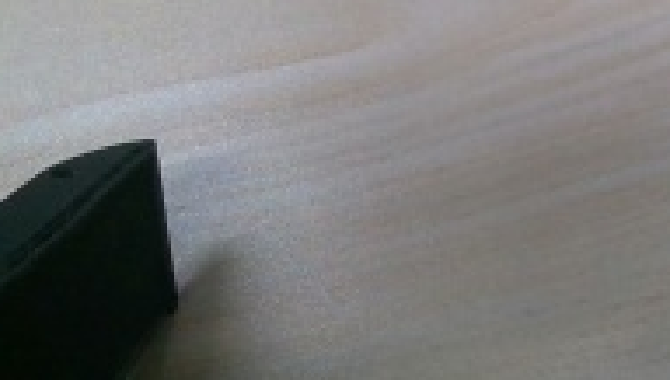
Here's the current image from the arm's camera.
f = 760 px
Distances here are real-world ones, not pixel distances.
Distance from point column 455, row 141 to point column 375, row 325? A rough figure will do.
3 centimetres
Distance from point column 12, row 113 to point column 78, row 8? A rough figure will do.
2 centimetres
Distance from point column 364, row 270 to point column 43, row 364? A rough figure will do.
4 centimetres
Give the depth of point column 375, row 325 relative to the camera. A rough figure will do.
10 centimetres
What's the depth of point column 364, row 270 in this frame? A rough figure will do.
10 centimetres
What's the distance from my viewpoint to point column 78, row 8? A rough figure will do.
13 centimetres
